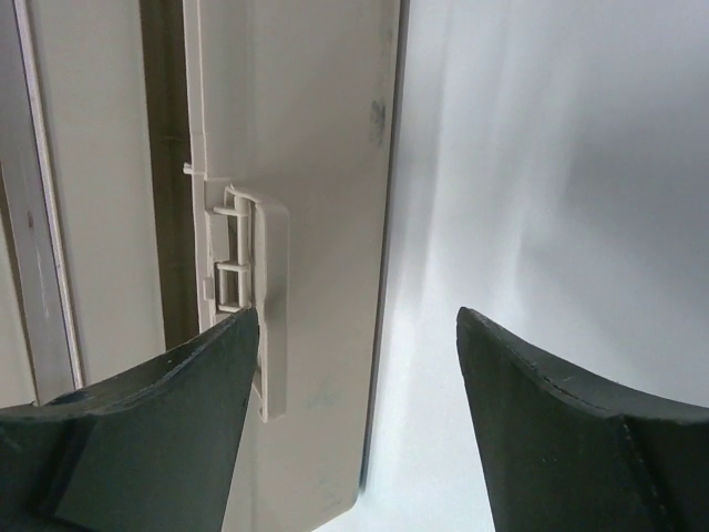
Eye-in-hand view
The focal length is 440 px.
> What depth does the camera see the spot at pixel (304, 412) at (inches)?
Approx. 9.7 in.
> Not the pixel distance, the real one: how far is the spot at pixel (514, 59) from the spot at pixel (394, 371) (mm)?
Approx. 180 mm.
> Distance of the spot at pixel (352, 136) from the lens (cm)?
Approx. 21.0 cm.
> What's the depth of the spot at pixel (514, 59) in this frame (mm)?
Approx. 166 mm.
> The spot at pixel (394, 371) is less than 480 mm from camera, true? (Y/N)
Y.
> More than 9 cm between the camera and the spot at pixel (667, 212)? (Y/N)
Y.
